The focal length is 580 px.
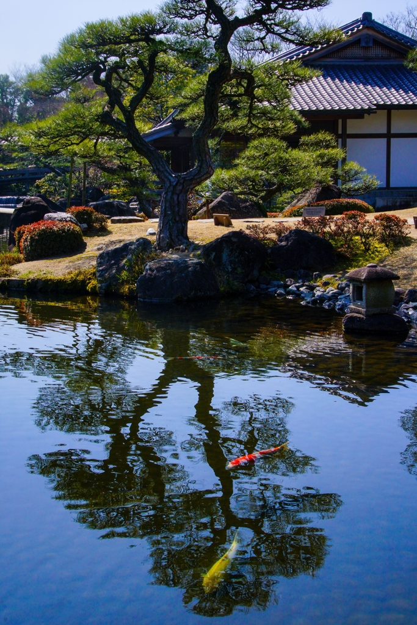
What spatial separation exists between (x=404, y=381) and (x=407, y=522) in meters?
3.24

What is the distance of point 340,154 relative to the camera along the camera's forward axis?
62.4 ft

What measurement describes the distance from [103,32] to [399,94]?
14496 millimetres

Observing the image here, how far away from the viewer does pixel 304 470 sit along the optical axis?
4.59m

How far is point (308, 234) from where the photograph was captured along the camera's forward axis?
14.3m

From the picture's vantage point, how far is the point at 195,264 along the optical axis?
505 inches

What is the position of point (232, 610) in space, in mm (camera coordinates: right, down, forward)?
(131, 1601, 3131)

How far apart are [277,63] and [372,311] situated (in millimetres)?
8349

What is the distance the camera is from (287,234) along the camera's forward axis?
47.6ft

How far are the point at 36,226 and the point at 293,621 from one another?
1568 cm

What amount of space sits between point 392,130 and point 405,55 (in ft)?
15.0

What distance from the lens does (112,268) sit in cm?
1416

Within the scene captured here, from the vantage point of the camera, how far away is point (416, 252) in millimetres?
13625

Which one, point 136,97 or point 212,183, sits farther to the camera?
point 212,183

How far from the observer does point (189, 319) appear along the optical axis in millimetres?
10664

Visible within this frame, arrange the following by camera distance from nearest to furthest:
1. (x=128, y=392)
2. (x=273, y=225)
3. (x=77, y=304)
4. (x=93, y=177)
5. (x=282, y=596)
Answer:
(x=282, y=596), (x=128, y=392), (x=77, y=304), (x=273, y=225), (x=93, y=177)

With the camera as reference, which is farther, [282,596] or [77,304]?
[77,304]

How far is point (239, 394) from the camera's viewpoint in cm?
643

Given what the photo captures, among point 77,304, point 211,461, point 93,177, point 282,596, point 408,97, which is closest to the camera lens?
point 282,596

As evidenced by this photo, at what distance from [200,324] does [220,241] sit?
3987 mm

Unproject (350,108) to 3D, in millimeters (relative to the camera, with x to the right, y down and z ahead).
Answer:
(5279, -7611, 21734)

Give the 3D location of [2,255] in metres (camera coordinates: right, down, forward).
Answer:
(-6.14, -1.70, 17.41)

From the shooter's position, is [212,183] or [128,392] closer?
[128,392]
